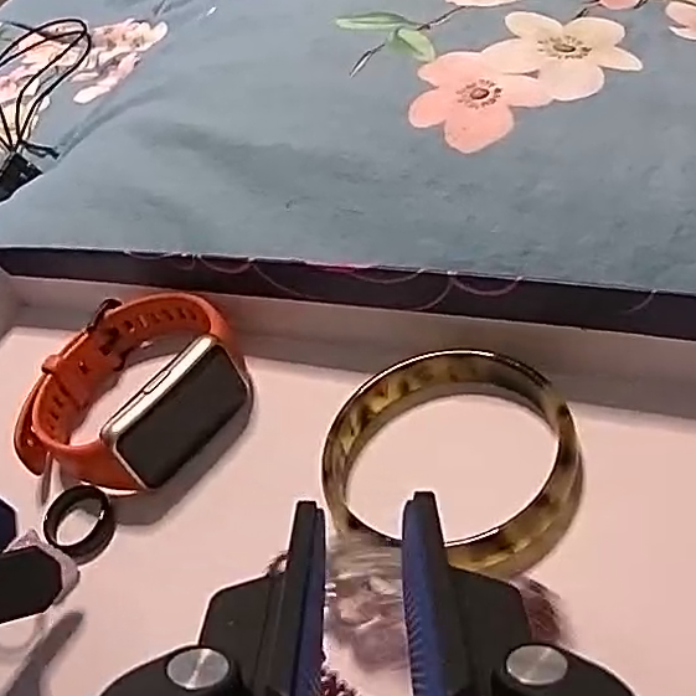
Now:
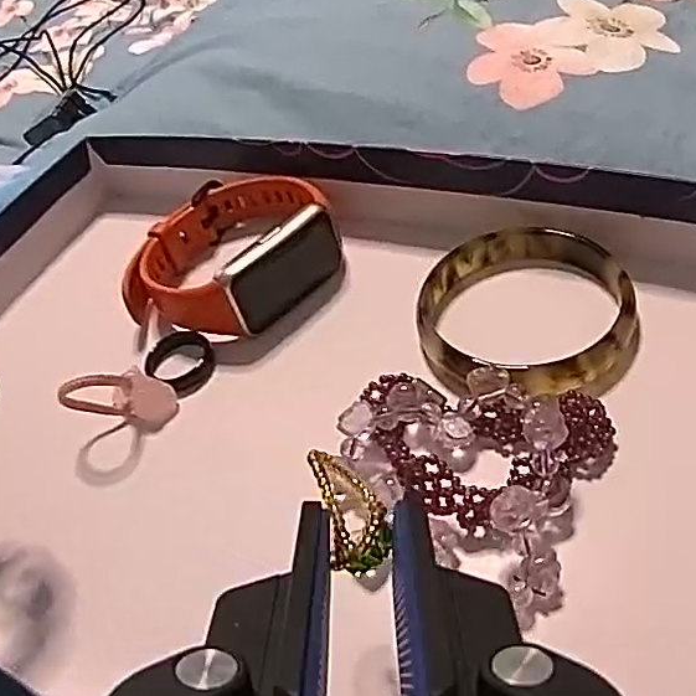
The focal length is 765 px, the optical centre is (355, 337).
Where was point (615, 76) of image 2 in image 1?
[572, 105]
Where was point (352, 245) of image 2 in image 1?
[262, 369]
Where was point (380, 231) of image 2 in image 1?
[291, 350]
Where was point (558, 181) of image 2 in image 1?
[482, 294]
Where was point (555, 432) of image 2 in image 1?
hidden
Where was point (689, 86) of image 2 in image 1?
[654, 109]
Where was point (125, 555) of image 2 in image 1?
out of view
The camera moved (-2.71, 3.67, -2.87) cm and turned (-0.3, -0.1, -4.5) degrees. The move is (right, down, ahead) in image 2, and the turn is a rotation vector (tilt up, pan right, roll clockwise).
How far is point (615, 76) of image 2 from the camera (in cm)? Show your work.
Match in image 1: (572, 105)
Lens distortion: too large to triangulate
Estimated depth ≈ 41.6 cm
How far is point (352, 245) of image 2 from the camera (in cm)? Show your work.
Match in image 1: (262, 369)
Lens distortion: small
Without the rotation = (262, 369) rotated by (0.3, 0.1, 4.5) degrees = (261, 358)
Disparity in y = 358 - 245 = 113 px
Pixels from centre = 358 - 337 = 21 px
Depth = (focal length · move down - pixels from centre · move ahead) / disparity = (765 · 3.67 - 21 · (-2.87)) / 113 = (2807.55 - (-60.27)) / 113 = 2867.82 / 113 = 25.4 cm
